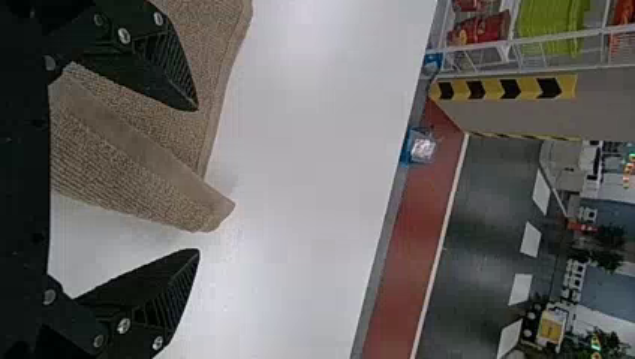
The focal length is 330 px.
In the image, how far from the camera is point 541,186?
20.545 feet

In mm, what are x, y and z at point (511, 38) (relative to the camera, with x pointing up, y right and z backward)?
(529, 713, -1216)

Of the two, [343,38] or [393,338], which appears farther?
[393,338]

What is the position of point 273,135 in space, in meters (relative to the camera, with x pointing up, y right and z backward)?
(0.039, -0.044, -0.295)

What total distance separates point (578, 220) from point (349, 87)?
13529 millimetres

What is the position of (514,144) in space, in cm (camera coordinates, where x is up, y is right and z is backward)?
(44.2, 251.1, -422.6)

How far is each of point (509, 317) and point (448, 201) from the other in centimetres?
447.5

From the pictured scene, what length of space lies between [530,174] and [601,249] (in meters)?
8.949

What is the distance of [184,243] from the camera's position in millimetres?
249

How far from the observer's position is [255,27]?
267mm

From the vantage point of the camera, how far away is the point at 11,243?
0.099 metres

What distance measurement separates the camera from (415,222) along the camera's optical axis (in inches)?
92.58

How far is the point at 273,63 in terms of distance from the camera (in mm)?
284

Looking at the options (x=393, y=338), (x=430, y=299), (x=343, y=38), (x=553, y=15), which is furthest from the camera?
(x=430, y=299)

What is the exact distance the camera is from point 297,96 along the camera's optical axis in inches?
12.15

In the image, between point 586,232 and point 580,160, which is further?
point 586,232

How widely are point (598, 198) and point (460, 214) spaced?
10365mm

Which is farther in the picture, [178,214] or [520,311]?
[520,311]

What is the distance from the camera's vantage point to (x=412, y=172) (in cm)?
219.8

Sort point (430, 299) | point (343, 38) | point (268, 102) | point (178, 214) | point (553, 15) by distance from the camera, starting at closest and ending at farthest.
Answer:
point (178, 214), point (268, 102), point (343, 38), point (553, 15), point (430, 299)

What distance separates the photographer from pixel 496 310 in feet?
16.058

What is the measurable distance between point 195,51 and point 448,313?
3.602 metres

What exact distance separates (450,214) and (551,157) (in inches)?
179.75
